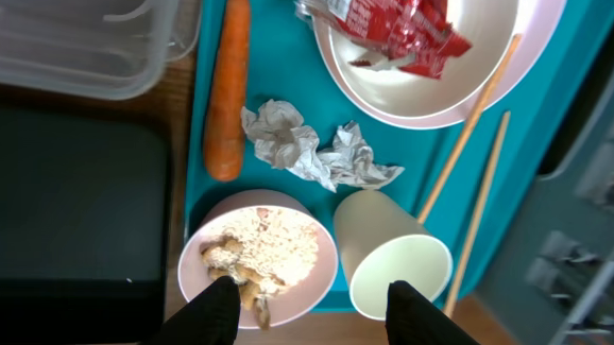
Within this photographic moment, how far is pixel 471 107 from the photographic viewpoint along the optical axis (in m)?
0.263

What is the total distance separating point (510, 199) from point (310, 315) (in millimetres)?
235

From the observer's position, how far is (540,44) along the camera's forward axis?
254mm

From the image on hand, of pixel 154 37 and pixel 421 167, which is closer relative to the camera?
pixel 154 37

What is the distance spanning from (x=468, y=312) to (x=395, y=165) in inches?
9.75

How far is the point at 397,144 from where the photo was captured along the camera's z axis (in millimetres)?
291

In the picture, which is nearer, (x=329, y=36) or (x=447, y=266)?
(x=329, y=36)

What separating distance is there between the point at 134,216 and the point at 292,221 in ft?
0.408

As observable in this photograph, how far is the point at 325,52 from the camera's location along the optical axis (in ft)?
0.684

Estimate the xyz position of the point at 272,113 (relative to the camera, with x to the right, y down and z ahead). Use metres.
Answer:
(-0.023, -0.039, 0.227)

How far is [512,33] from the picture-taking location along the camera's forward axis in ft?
0.692

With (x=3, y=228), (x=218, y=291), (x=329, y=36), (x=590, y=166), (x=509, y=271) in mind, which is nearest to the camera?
(x=218, y=291)

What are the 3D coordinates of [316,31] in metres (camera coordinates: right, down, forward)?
(0.006, -0.087, 0.211)

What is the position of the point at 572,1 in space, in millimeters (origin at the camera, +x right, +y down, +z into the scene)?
(210, -136, 266)

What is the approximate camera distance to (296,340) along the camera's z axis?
1.242 feet

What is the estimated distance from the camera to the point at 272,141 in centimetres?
21.5

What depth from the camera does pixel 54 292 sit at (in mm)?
287

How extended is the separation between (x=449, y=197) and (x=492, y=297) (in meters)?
0.128

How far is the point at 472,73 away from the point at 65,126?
27.8cm

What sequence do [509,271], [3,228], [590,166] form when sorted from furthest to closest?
[509,271] → [590,166] → [3,228]

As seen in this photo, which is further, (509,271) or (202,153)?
(509,271)

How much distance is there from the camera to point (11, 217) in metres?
0.254

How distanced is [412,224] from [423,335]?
185 mm
